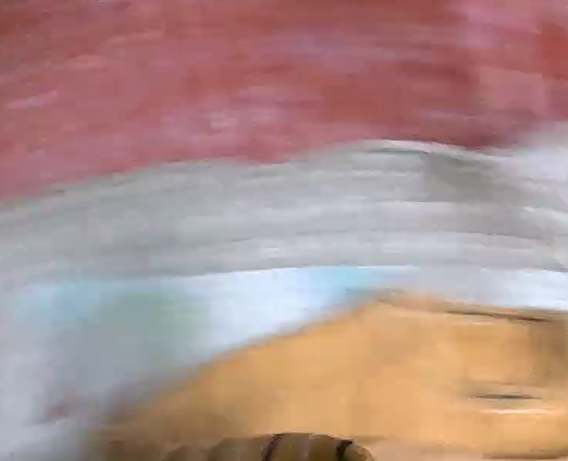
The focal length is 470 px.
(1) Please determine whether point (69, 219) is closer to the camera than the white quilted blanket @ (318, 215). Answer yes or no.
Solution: No.
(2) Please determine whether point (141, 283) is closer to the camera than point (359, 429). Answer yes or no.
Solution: No.
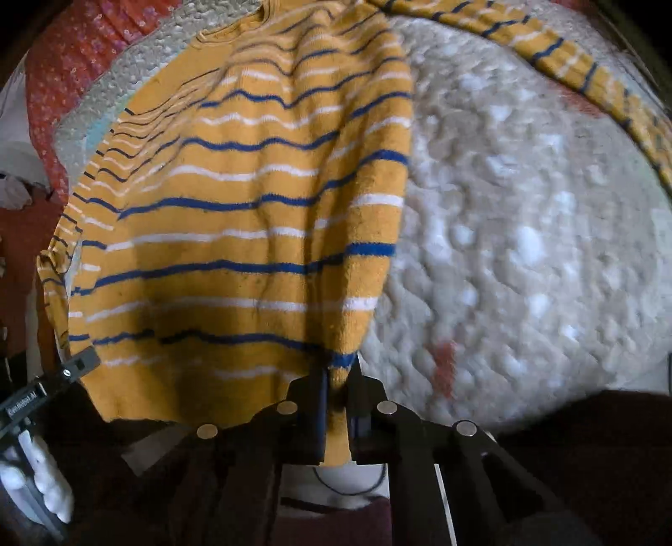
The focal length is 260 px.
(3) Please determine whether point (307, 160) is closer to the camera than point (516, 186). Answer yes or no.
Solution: No.
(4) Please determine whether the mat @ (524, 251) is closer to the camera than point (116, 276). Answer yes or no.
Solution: Yes.
